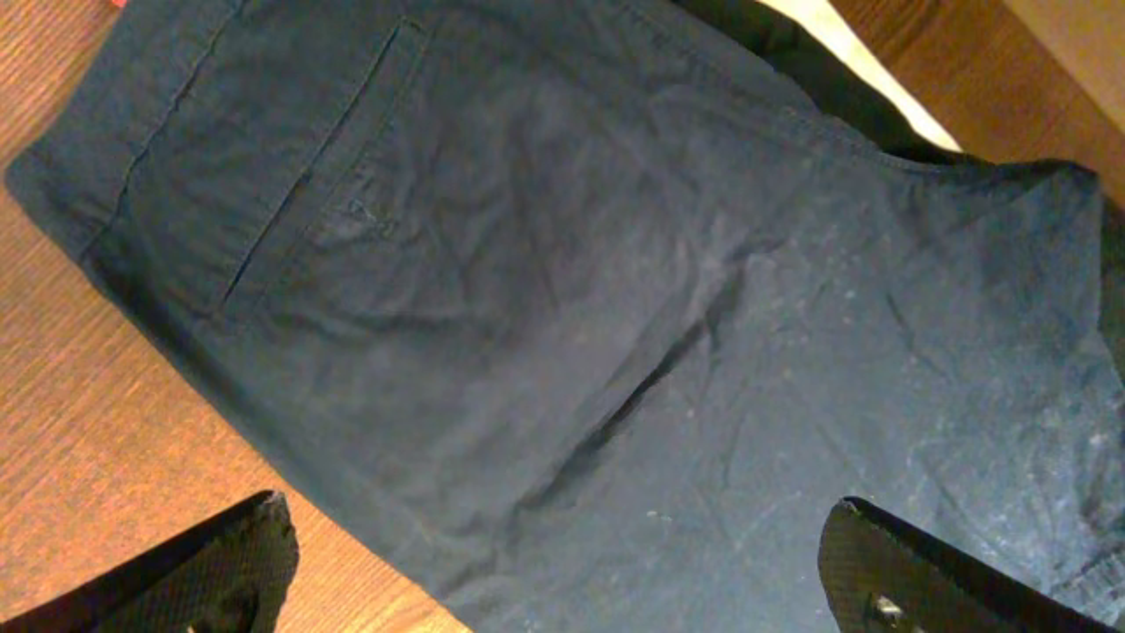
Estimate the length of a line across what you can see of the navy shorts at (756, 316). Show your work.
Actual size ~ 46.1 cm
Endpoints: (132, 316), (1099, 316)
Size in pixels = 1099 - 132 = 967 px
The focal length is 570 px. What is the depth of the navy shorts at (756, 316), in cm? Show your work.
Depth = focal length * actual size / size in pixels = 570 * 46.1 / 967 = 27.2 cm
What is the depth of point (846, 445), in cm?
28.4
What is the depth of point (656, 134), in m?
0.248
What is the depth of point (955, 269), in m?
0.272
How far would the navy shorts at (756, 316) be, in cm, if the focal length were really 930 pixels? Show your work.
Depth = focal length * actual size / size in pixels = 930 * 46.1 / 967 = 44.3 cm
